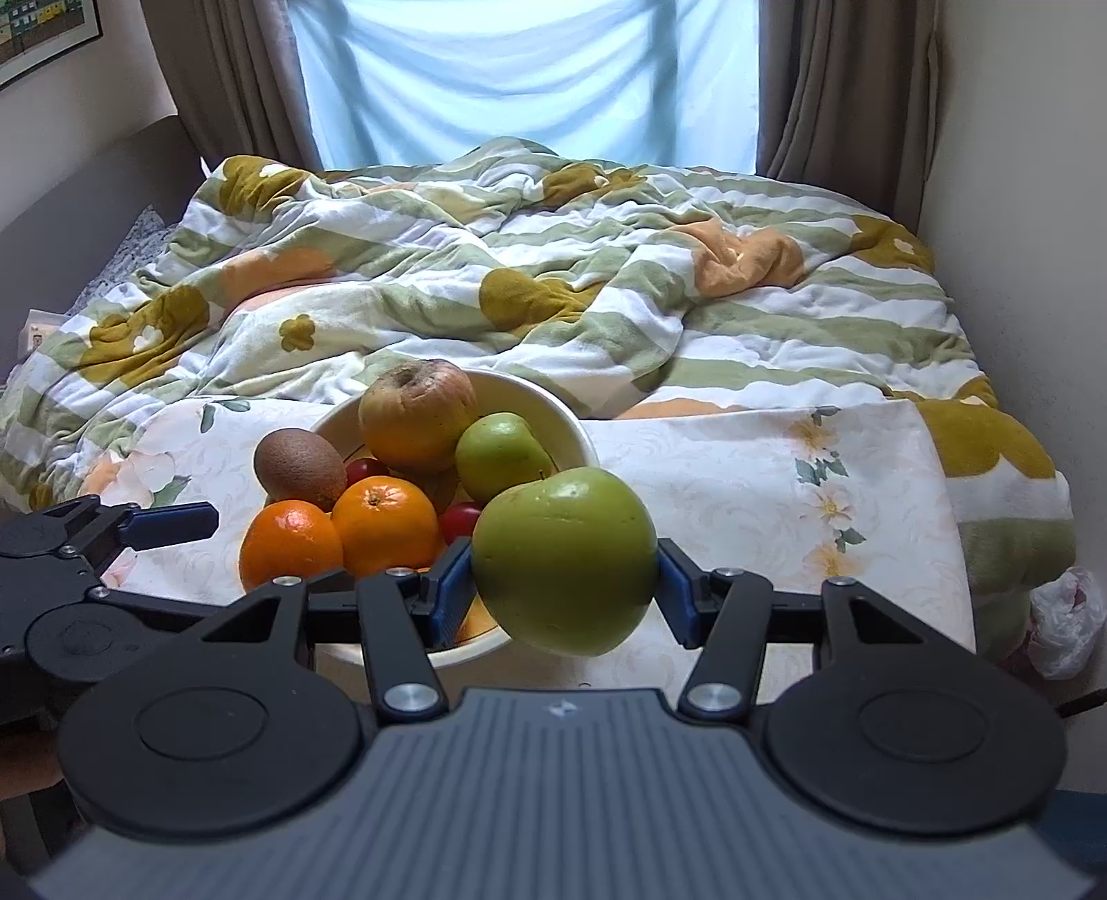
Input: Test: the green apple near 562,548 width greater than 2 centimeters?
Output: Yes.
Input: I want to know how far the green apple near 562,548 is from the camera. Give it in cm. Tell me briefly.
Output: The depth of the green apple near 562,548 is 11.3 centimeters.
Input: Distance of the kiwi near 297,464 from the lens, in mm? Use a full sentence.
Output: The z-distance from the camera to the kiwi near 297,464 is 244 millimeters.
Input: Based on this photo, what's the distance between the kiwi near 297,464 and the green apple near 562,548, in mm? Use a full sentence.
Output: The segment joining the kiwi near 297,464 and the green apple near 562,548 has a length of 190 millimeters.
